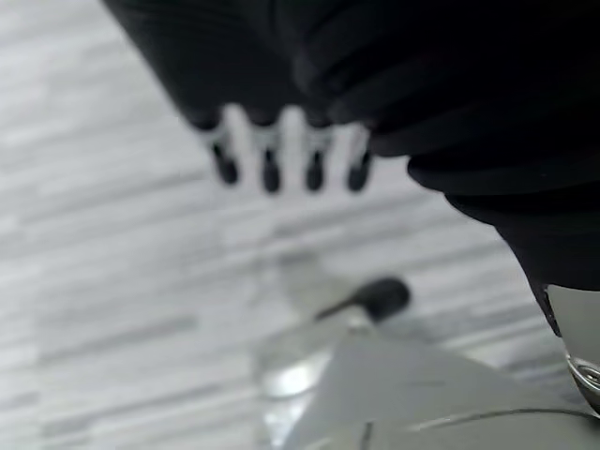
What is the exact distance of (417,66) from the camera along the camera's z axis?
0.215 feet

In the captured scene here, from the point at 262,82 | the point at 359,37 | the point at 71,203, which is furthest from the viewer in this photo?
the point at 71,203

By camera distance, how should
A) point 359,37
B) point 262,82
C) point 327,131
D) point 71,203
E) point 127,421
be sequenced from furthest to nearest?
point 71,203, point 127,421, point 327,131, point 262,82, point 359,37

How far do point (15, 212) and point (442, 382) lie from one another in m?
0.813

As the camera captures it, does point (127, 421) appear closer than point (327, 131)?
No

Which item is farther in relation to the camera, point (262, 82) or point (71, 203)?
point (71, 203)

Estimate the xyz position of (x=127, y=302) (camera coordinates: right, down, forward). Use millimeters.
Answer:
(-339, 114, 558)

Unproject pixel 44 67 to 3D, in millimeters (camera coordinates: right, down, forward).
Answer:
(-590, -395, 655)

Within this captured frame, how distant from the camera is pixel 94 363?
0.542 meters

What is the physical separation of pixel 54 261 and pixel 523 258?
74.1 cm

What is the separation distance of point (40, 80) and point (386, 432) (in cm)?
92.9

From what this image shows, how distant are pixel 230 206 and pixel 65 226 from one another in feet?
1.095

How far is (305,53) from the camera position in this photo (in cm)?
7.5

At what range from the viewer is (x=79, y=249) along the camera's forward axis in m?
0.580

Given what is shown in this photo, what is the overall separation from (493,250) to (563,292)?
472 millimetres

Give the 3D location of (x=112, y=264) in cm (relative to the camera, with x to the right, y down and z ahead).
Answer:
(-37.5, 4.4, 57.2)

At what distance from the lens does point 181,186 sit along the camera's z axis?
1.947ft

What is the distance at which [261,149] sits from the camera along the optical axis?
14.8cm

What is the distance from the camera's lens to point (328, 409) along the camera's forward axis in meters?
0.200

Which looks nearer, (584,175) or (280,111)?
(584,175)

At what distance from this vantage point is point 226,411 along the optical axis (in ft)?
1.693

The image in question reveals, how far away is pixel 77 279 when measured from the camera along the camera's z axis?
569mm

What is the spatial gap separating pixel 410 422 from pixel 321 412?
0.077 m
